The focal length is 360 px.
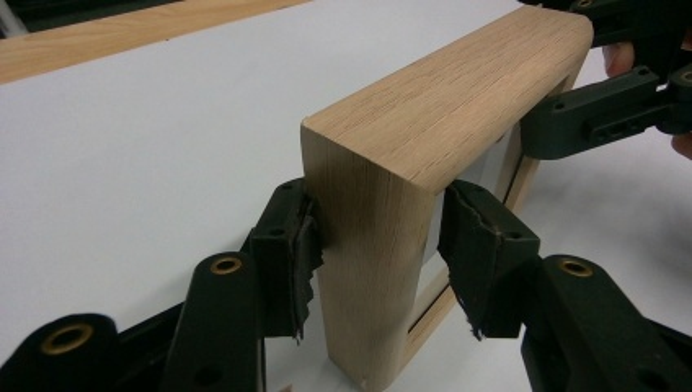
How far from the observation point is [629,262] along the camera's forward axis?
0.717 ft

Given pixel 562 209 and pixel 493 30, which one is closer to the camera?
pixel 493 30

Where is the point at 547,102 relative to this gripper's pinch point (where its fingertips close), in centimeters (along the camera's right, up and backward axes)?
(5.9, 4.0, -0.6)

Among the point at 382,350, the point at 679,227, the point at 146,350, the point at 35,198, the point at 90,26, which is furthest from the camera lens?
the point at 90,26

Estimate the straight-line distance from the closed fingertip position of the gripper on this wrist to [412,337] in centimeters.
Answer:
6.5

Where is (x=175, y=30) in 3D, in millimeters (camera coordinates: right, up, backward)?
(-164, 160, -338)

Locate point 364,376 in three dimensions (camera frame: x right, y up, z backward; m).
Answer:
(0.007, -0.068, -0.134)

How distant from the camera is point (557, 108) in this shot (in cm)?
12.1

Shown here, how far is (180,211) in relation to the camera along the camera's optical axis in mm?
195

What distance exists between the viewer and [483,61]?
104mm

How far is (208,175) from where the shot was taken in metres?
0.212

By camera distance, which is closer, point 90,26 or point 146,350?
point 146,350

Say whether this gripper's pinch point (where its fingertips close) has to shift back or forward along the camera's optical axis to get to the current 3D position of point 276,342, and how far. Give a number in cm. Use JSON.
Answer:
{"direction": "forward", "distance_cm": 4.7}

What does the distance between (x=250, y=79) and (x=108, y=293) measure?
0.180 meters

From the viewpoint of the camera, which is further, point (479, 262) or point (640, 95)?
point (640, 95)

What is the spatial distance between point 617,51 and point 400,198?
156mm

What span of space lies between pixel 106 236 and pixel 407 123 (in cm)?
17.2

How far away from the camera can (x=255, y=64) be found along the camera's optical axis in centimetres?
28.9

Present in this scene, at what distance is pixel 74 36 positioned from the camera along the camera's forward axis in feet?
1.013

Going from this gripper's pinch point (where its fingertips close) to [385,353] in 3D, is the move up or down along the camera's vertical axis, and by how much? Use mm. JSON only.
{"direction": "down", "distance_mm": 42}

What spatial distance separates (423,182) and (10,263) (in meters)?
0.199

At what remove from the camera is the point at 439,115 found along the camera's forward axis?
83 mm

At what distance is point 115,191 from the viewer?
19.6 centimetres

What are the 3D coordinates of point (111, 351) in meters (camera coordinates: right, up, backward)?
(-0.037, -0.025, -0.056)

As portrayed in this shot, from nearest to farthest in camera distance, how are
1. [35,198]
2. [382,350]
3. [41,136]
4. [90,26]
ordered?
1. [382,350]
2. [35,198]
3. [41,136]
4. [90,26]

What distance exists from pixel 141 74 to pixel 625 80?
29.0cm

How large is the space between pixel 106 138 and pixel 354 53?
0.210 metres
